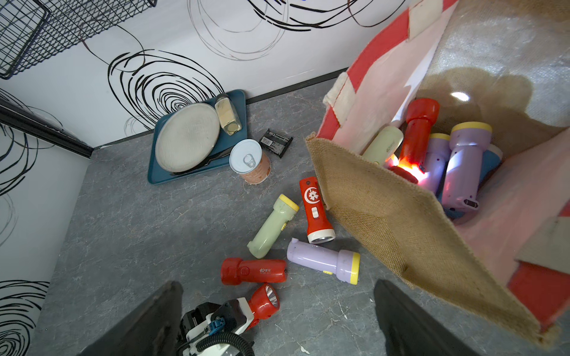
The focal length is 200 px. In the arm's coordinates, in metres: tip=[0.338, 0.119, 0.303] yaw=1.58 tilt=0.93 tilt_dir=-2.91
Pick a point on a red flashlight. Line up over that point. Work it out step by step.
Red flashlight: pixel (260, 271)
Spot straight below the gripper: (327, 280)
Gap right in the picture ≈ -0.112 m
Gap up in the picture ≈ 0.012 m
Picture right, in the arm's axes = (cos(yaw), sin(yaw)) = (cos(1.58), sin(1.58)) = (-0.009, 1.000)
Picture up, in the arm's axes = (-sin(yaw), cos(yaw)) = (-1.000, -0.009)
Move = gap right × picture right + gap up × picture up = -0.112 × (-0.009, 1.000) + 0.012 × (-1.000, -0.009) = (-0.011, -0.112) m
Goal = tip + move = (0.338, 0.119) + (-0.011, -0.112) = (0.327, 0.007) m
Length of the move = √((-0.011)² + (-0.112)²) = 0.113 m
Already lined up (within 0.02 m)? 0.113 ≥ 0.02, so no
